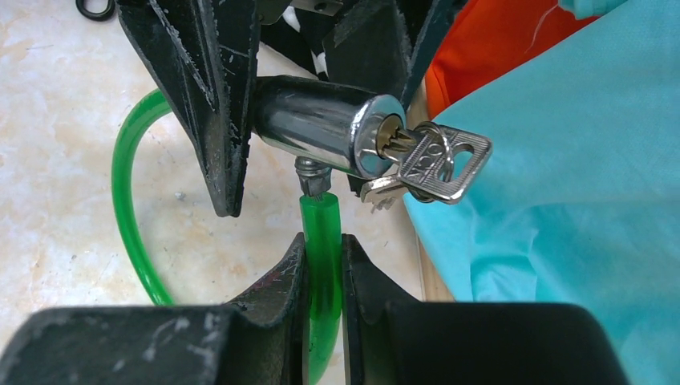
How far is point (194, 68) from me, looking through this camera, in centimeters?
9.9
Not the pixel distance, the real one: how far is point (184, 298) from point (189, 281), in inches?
0.6
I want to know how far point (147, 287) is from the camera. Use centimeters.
26.5
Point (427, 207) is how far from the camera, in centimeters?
33.3
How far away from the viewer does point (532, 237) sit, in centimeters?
38.0
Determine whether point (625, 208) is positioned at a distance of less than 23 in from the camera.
yes
